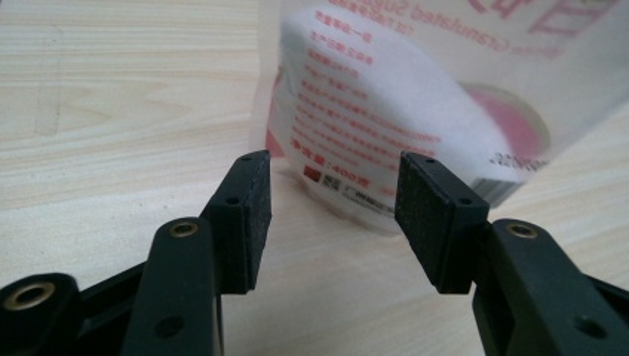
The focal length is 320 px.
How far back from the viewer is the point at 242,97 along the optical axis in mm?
195

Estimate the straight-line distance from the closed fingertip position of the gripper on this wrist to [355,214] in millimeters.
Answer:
47

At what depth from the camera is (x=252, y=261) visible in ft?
0.27

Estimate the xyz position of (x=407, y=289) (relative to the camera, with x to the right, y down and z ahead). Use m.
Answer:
(0.043, 0.052, 0.149)

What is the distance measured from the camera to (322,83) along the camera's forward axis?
0.11 m

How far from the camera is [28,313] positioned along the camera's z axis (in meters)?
0.05

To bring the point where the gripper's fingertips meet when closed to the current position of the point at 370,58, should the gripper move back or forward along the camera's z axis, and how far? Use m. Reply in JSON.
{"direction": "back", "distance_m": 0.018}

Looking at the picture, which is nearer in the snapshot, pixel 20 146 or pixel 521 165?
pixel 521 165

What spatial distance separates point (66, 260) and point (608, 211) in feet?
0.99

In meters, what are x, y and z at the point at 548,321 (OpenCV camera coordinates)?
(0.036, 0.022, 0.049)

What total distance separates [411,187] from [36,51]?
0.719 ft

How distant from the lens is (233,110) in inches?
7.43

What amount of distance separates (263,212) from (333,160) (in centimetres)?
4.3

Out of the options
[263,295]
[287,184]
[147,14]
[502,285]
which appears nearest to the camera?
[502,285]

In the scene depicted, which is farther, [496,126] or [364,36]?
[496,126]

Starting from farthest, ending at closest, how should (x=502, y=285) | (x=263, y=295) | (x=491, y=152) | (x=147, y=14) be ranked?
(x=147, y=14), (x=263, y=295), (x=491, y=152), (x=502, y=285)

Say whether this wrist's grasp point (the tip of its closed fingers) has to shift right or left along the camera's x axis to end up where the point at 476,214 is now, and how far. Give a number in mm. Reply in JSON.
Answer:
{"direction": "right", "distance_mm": 29}

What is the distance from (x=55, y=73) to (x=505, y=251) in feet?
0.74

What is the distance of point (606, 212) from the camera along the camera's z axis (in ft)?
0.67

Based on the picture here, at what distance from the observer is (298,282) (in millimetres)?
141

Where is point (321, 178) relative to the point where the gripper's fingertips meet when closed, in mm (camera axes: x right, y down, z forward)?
(-7, -2, 33)

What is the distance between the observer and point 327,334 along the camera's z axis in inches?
5.20

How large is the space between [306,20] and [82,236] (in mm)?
125

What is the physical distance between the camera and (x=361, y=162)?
124mm

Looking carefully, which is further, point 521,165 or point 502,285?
point 521,165

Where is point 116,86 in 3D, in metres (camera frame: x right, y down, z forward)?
(-0.111, -0.052, 0.180)
